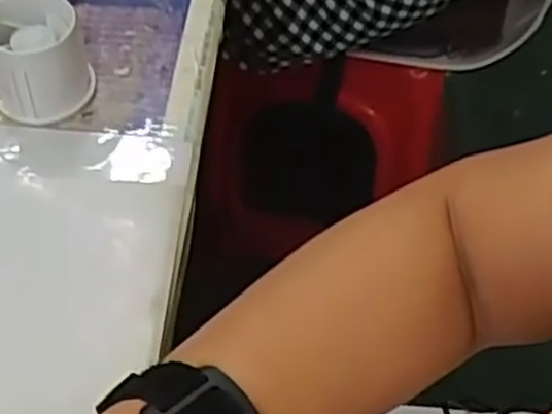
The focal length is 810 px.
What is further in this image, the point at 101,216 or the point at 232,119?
the point at 232,119

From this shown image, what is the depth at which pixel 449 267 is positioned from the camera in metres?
0.33

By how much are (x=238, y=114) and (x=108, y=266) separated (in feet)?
1.84

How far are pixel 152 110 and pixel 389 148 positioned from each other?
2.176 ft

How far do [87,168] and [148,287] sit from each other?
8.3 cm

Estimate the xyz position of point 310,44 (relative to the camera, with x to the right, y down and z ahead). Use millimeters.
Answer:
(33, -161, 817)

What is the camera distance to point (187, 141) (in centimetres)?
44.4

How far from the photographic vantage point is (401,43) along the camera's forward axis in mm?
860

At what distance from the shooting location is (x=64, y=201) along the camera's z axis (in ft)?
1.35

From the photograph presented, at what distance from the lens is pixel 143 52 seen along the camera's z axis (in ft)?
1.57

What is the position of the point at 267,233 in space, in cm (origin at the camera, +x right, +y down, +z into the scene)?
(-1.4, 3.7, 111.7)

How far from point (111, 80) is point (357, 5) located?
0.38 meters

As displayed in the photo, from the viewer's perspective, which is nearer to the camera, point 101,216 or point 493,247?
point 493,247

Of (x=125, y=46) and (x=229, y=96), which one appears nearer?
(x=125, y=46)

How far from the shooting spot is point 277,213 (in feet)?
3.60

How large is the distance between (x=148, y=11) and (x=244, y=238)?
636 millimetres

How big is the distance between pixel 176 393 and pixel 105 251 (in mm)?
142

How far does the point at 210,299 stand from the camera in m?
1.12

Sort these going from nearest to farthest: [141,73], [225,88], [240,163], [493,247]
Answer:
1. [493,247]
2. [141,73]
3. [225,88]
4. [240,163]

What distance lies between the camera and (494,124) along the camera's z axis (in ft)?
5.09

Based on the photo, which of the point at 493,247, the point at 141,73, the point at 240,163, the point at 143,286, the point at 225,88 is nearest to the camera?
the point at 493,247

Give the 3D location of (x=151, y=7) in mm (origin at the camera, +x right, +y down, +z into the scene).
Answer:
(-77, -123, 500)

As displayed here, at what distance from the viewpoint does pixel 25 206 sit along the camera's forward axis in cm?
40.9
